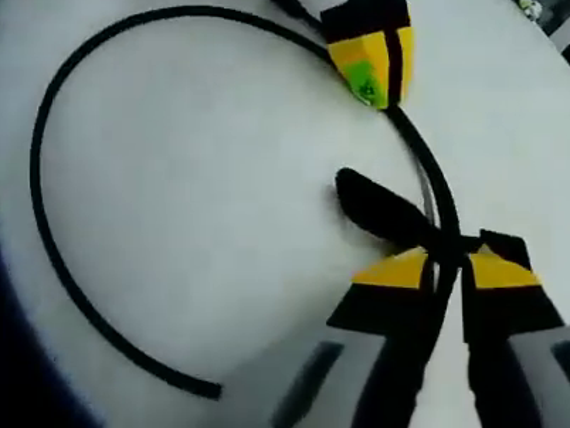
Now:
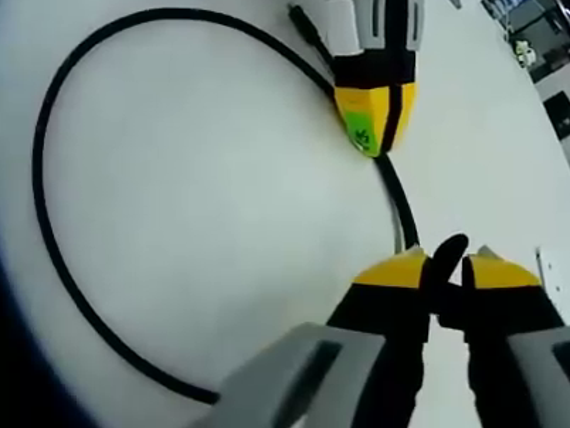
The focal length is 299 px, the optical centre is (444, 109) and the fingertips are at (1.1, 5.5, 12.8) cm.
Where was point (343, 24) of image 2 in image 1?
out of view
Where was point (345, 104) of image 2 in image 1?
[342, 62]
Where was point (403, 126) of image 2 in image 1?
[409, 74]
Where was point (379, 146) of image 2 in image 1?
[386, 97]
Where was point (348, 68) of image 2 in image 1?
[336, 22]
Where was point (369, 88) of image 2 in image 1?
[360, 36]
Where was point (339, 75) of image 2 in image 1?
[329, 35]
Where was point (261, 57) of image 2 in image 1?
[249, 37]
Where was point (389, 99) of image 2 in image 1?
[386, 47]
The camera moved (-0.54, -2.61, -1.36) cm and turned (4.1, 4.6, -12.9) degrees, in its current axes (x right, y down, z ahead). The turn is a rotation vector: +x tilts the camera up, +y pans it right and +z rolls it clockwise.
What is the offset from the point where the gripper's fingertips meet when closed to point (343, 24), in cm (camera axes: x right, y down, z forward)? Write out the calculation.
In image 1: out of view, so can't triangulate
Estimated depth ~ 15.0 cm
Right of the camera ~ -5.4 cm
Down from the camera ~ -4.6 cm
From the fingertips = (right, down, depth) - fingertips = (-5.4, -4.6, 15.0) - (1.1, 5.5, 12.8) = (-6.5, -10.1, 2.2) cm
Between the fingers? no
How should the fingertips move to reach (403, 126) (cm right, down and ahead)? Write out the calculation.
In image 1: (409, 74)
Lens distortion: small
Without the rotation = (409, 74) rotated by (-4.1, -4.6, 12.9) degrees = (391, 85)
Shift in y = 85 - 126 = -41 px
Pixels from centre = 85 - 109 = -24 px
Depth = (focal length * move down - pixels from centre * move ahead) / shift = (299 * (-2.61) - (-24) * (-1.36)) / (-41) = (-780.39 - 32.64) / (-41) = -813.03 / (-41) = 19.8 cm
Right of the camera = (x - centre x) * depth / focal length = (403 - 444) * 19.8 / 299 = -2.7 cm
Down from the camera = (y - centre y) * depth / focal length = (126 - 109) * 19.8 / 299 = 1.1 cm
From the fingertips = (right, down, depth) - fingertips = (-2.7, 1.1, 19.8) - (1.1, 5.5, 12.8) = (-3.8, -4.4, 7.0) cm
Between the fingers? no
